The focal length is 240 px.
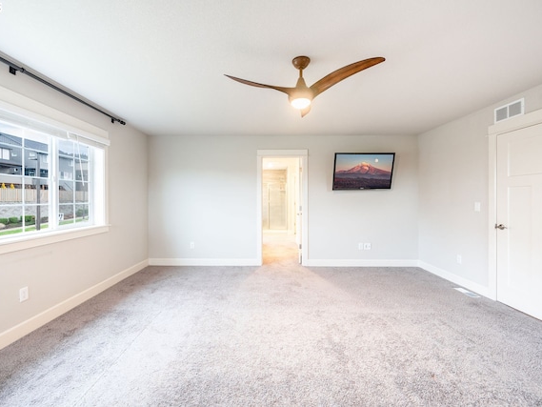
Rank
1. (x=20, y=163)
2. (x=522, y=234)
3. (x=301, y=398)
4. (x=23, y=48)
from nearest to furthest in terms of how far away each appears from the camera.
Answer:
(x=301, y=398) < (x=23, y=48) < (x=20, y=163) < (x=522, y=234)

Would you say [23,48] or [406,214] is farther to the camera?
[406,214]

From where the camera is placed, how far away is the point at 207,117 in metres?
3.38

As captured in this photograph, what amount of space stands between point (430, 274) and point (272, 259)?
271 cm

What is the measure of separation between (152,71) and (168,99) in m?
0.62

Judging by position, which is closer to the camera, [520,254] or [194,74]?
[194,74]

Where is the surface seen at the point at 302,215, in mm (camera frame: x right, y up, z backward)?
(571, -228, -4411)

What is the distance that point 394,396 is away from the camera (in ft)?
4.97

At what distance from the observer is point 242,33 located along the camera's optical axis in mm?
1677

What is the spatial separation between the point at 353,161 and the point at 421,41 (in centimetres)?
250

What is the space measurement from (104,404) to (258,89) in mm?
2774

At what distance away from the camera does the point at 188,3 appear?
142cm

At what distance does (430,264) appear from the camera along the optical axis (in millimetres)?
4150

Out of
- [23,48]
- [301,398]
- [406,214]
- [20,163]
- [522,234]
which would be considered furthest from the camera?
[406,214]

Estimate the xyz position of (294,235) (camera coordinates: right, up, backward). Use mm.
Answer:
(766, -1060, -7837)

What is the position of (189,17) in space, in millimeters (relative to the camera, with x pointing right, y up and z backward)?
(-531, 1199, -1525)

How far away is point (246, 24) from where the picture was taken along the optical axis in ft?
5.22

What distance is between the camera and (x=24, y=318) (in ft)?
6.86

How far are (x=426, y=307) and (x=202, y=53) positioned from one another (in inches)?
135

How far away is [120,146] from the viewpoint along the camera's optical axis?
353 centimetres

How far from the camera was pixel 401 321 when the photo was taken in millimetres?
2441

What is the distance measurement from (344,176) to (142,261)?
12.7 ft

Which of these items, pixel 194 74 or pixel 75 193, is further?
pixel 75 193
